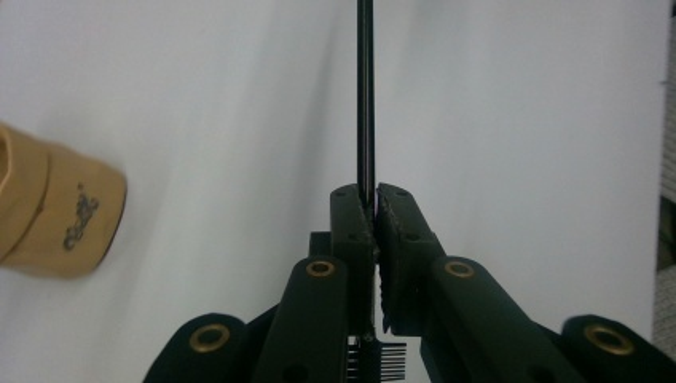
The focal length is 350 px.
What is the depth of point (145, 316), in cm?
22.0
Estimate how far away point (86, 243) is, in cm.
21.2
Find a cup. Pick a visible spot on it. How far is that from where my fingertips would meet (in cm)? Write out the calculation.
Where the fingertips would meet: pixel (367, 214), depth ~ 11.4 cm
Cup: pixel (55, 211), depth ~ 18.8 cm
Forward = object depth - fingertip depth = 18.8 - 11.4 = 7.4 cm
Right of the fingertips ~ -16.5 cm
Down from the fingertips ~ 0.3 cm
Distance = sqrt(forward**2 + right**2 + down**2) = sqrt(7.4**2 + (-16.5)**2 + 0.3**2) = 18.1 cm
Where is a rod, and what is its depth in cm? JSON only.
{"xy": [365, 96], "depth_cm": 11.0}
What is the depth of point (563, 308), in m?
0.18
